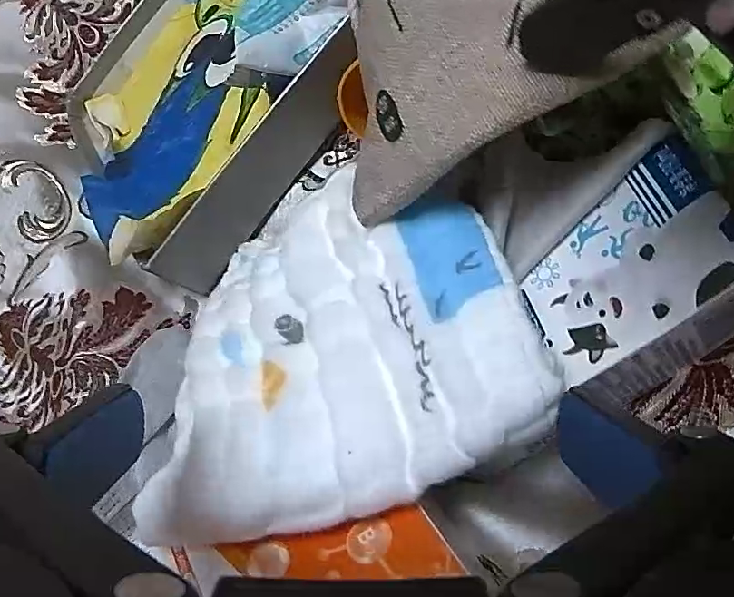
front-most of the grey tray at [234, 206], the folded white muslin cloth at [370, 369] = The folded white muslin cloth
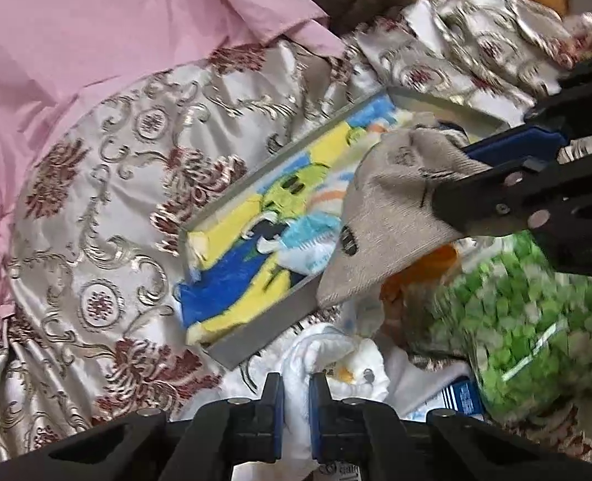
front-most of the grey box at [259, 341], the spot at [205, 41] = The grey box at [259, 341]
